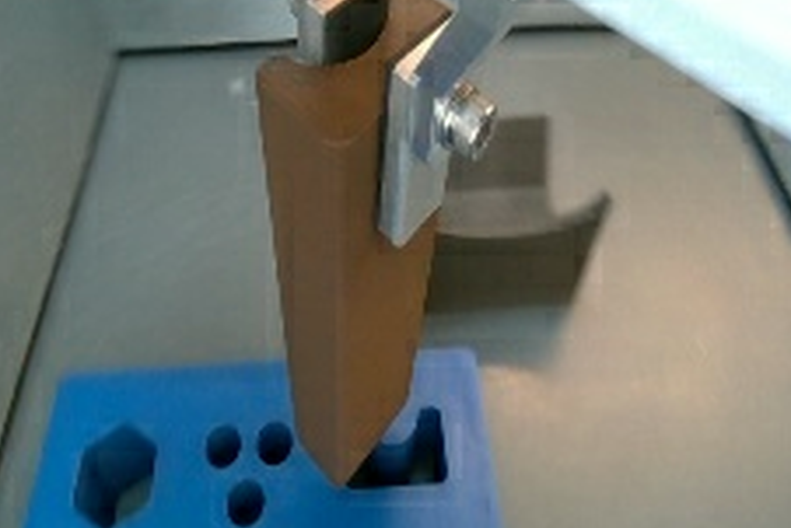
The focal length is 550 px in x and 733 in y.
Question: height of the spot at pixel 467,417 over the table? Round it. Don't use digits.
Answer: five centimetres

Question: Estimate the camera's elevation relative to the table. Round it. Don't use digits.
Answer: thirty centimetres

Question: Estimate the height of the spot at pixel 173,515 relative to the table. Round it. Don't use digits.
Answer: five centimetres

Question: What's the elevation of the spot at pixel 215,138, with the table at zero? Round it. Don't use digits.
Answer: zero centimetres

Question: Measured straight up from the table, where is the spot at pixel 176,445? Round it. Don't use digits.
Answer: five centimetres

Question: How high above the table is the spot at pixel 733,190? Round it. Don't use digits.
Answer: zero centimetres

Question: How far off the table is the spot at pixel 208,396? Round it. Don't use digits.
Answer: five centimetres

